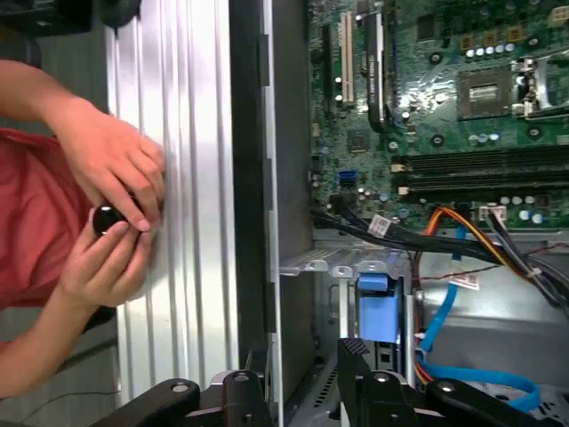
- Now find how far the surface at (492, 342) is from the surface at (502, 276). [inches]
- Around 2.5 in.
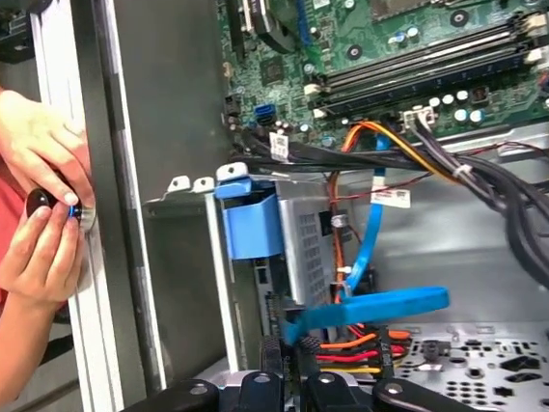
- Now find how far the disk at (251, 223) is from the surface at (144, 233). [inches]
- Around 2.5 in.
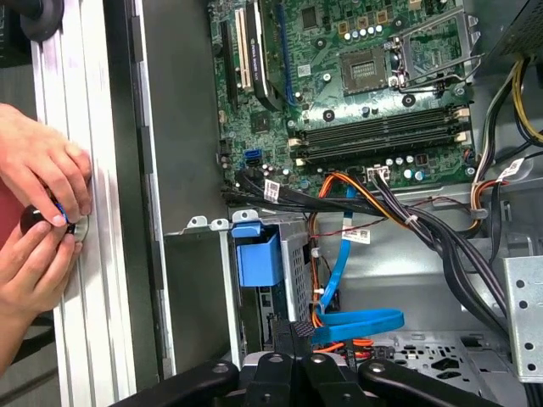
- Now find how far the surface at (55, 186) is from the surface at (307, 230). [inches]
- Around 12.5 in.
